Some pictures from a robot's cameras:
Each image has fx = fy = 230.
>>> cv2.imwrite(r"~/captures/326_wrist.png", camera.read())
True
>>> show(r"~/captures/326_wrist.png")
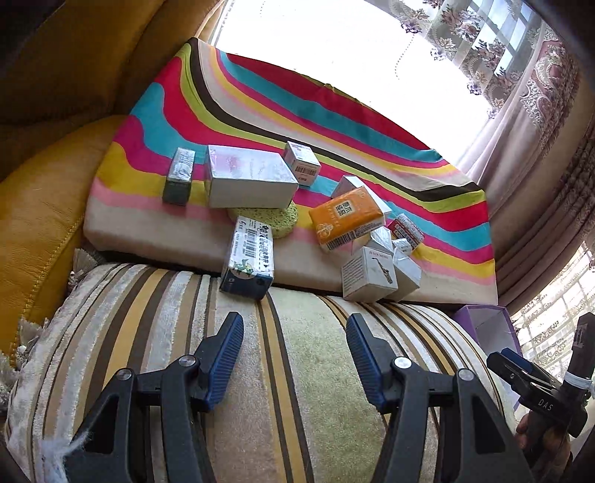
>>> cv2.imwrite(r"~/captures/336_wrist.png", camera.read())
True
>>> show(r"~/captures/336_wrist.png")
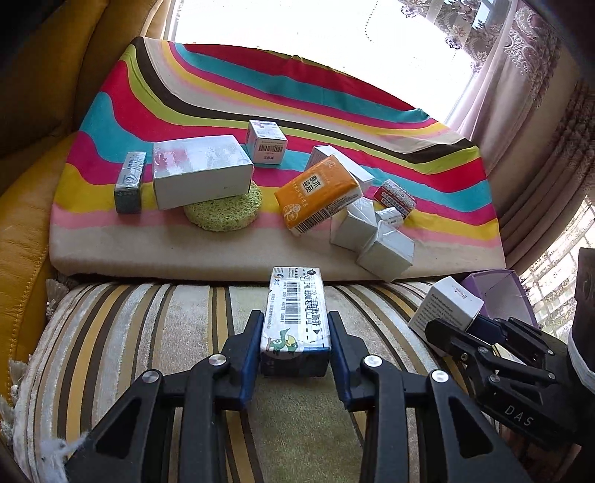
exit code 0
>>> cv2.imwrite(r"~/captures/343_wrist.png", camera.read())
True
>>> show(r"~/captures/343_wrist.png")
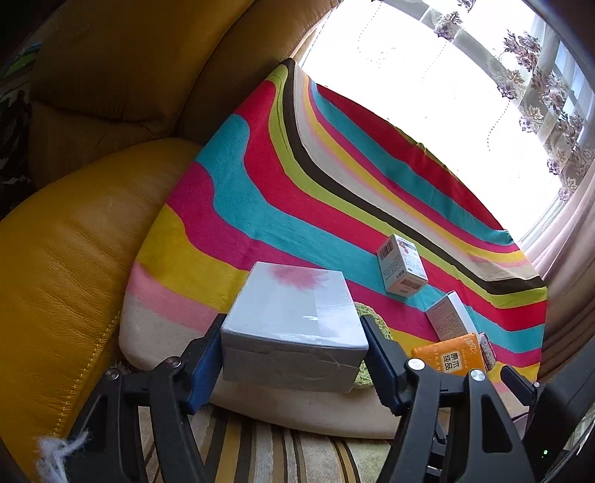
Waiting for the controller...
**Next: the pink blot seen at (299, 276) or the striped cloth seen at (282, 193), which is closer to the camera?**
the pink blot

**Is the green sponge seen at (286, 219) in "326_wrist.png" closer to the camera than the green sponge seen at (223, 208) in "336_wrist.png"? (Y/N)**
N

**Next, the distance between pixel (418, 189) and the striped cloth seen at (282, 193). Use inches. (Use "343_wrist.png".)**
17 inches

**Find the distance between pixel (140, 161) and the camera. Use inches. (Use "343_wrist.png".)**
8 inches

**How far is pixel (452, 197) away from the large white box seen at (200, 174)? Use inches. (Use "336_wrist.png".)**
22 inches

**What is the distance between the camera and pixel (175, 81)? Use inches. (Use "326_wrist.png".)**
9 inches

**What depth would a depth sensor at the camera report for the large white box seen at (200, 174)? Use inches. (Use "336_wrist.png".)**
6 inches

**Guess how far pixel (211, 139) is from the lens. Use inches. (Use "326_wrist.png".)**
13 inches

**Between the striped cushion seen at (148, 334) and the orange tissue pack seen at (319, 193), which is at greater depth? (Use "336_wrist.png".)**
the orange tissue pack

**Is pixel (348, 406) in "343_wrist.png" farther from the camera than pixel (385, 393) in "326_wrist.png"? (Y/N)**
Y

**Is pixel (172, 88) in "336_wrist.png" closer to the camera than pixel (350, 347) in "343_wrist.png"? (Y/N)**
N

